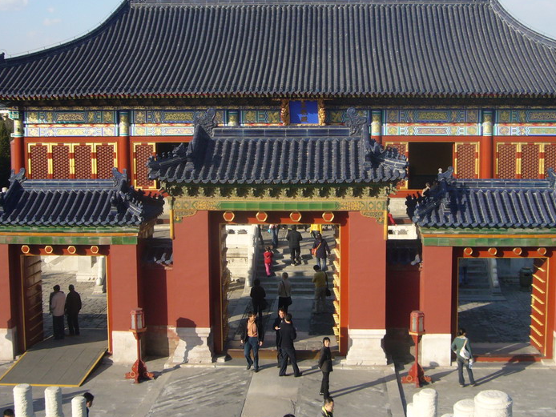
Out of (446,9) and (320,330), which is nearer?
(320,330)

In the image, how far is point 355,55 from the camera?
26.6 meters

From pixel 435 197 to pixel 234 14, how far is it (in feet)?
59.5

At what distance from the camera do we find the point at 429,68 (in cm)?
2579

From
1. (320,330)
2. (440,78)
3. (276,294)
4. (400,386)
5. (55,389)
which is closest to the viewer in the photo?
(55,389)

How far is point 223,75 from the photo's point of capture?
25.8 m

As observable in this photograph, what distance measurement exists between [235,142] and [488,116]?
14.1 meters

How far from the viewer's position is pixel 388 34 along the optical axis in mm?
27812

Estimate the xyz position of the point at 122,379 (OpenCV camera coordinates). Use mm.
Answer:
(-3204, 3529, 14140)

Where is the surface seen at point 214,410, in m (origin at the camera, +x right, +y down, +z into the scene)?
(-1.16, 3.69, 12.48)

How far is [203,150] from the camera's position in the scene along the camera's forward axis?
14.9m

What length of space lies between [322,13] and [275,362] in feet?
61.6

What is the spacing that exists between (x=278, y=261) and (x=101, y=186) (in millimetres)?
9454

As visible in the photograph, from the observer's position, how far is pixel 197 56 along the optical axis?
1067 inches

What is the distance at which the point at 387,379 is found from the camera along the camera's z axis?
45.3ft

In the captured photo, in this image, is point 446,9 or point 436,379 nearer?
point 436,379

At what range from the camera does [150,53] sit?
27519 mm

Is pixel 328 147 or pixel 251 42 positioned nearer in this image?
pixel 328 147

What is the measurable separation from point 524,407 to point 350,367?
141 inches

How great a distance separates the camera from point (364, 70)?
25658mm

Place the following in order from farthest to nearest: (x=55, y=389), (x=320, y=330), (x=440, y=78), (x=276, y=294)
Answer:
(x=440, y=78) > (x=276, y=294) > (x=320, y=330) > (x=55, y=389)

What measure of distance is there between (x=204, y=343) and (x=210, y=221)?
2658 mm

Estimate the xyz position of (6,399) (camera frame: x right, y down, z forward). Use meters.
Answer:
(-5.24, 3.70, 13.38)
